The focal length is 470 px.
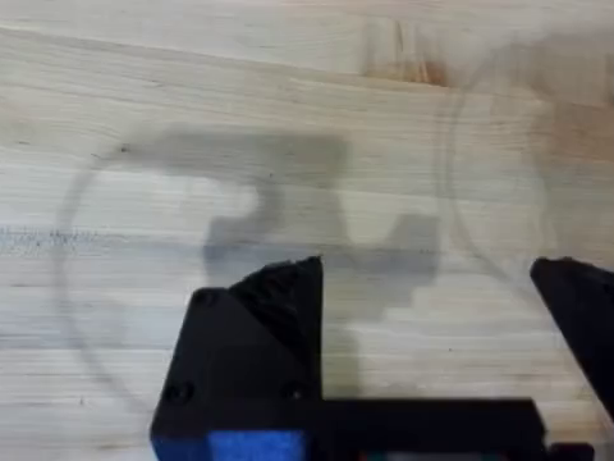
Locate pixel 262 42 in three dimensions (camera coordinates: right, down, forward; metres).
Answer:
(-0.033, -0.143, 0.359)

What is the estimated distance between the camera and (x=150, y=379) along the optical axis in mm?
375

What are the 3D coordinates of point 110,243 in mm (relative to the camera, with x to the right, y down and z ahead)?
(-149, 10, 359)

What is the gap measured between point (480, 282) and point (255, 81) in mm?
256

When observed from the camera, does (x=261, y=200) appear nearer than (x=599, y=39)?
Yes

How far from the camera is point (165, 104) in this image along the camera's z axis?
0.353 meters

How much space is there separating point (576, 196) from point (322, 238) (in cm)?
23.5

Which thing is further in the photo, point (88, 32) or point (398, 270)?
point (398, 270)

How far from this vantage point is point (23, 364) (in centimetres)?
35.9

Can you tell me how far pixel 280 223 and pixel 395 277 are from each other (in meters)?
0.109

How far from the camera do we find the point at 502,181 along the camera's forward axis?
15.78 inches

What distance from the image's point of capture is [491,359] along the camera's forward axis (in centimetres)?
41.9

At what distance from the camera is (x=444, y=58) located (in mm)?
381

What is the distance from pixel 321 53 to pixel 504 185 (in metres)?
0.192

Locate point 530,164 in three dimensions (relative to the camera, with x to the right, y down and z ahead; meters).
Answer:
(0.196, -0.058, 0.403)

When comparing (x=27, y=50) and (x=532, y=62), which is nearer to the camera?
(x=27, y=50)

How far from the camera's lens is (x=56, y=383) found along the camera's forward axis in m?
0.364

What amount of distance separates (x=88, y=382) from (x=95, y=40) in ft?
0.842

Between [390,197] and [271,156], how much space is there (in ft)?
0.342

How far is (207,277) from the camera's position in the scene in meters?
0.373

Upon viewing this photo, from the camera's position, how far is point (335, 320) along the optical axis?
39.3cm
